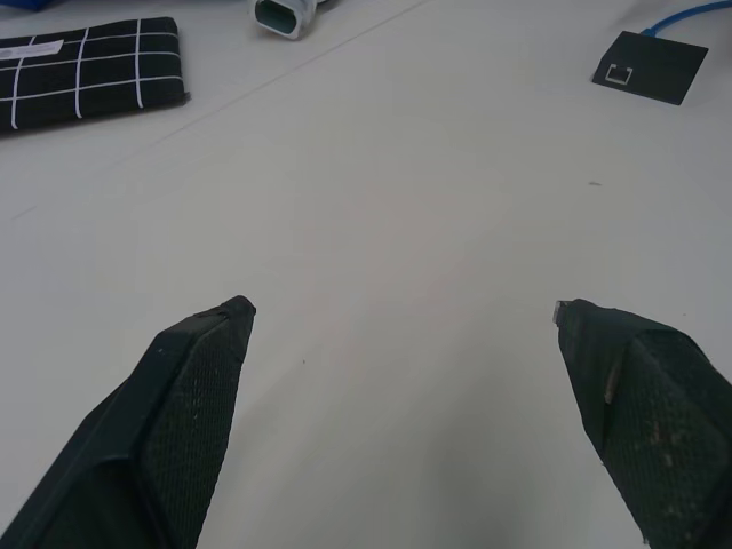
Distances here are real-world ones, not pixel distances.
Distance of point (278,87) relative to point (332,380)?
23 centimeters
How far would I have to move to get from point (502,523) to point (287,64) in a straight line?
33 centimeters
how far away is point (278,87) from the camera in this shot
31 centimeters
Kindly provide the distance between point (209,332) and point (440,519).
8 centimeters
